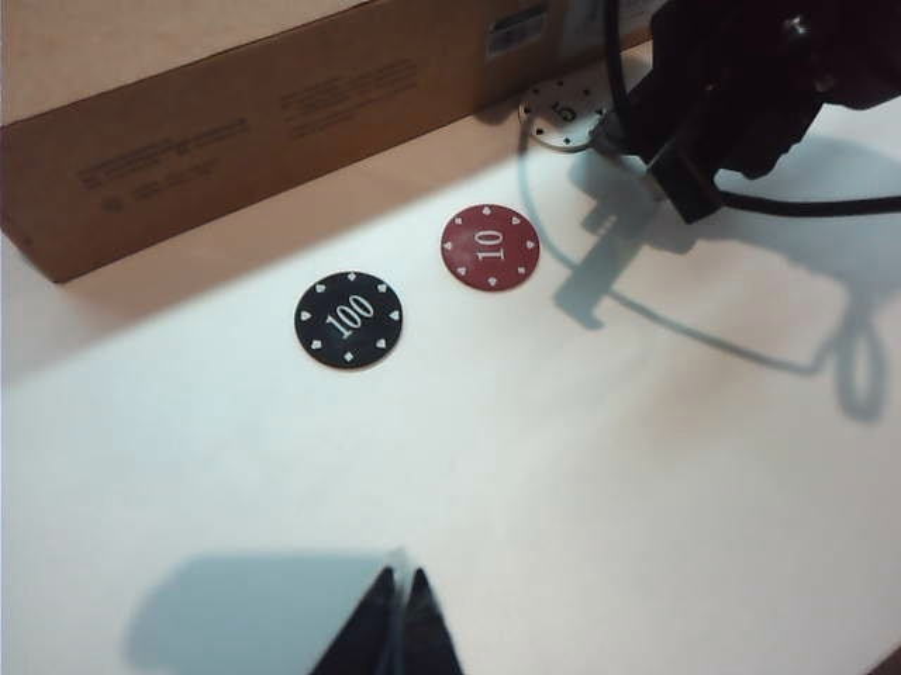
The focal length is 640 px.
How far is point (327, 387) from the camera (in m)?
0.220
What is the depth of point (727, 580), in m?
0.201
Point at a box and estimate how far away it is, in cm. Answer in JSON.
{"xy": [110, 172], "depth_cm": 20.4}
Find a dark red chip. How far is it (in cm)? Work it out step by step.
Pixel: (489, 242)
Edge pixels: (442, 247), (539, 247)
Apparent span = 539 - 442 = 97 px
True span ≈ 3.8 cm
Distance from the camera = focal length · true span / apparent span = 640 · 3.8 / 97 = 25.1 cm
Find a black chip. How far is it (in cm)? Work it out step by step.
Pixel: (348, 317)
Edge pixels: (294, 319), (401, 319)
Apparent span = 401 - 294 = 107 px
True span ≈ 3.8 cm
Distance from the camera = focal length · true span / apparent span = 640 · 3.8 / 107 = 22.7 cm
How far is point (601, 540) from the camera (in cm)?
20.4
